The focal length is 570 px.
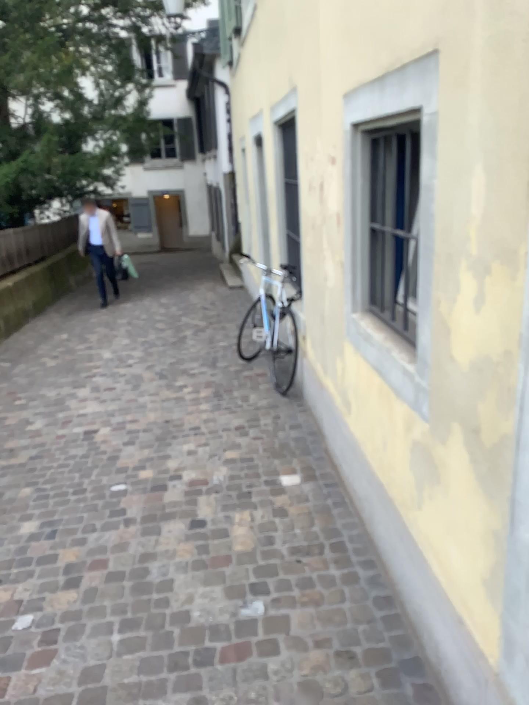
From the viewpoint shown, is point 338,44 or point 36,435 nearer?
point 338,44

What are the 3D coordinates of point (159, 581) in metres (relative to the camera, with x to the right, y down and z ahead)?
(-0.43, 0.97, 2.36)

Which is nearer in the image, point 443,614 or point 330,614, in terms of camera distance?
point 443,614

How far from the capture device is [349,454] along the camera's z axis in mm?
2838

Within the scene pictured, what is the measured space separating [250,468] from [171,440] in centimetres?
73

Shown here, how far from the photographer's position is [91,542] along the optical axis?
8.79 feet

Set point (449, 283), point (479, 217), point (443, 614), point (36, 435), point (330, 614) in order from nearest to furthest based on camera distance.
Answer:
point (479, 217) → point (449, 283) → point (443, 614) → point (330, 614) → point (36, 435)

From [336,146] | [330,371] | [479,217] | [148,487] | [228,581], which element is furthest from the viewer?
[330,371]

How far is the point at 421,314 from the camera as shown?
1.67 meters

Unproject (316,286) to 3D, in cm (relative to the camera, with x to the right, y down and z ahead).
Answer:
(35, -38, 375)

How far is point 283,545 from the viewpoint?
8.33ft

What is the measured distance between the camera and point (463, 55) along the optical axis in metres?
1.33

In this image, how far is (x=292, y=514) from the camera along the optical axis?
9.12 feet

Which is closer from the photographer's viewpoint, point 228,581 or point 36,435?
point 228,581

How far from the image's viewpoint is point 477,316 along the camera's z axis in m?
1.34

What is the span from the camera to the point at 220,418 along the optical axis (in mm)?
4059

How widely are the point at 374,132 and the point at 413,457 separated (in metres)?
1.23

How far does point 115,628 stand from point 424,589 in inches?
44.4

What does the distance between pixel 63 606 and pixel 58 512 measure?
79cm

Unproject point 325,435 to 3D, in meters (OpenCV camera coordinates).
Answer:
(0.38, 0.56, 3.57)

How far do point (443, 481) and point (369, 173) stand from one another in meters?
1.27

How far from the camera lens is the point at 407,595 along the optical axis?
2029 mm

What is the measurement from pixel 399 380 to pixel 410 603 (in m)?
0.78
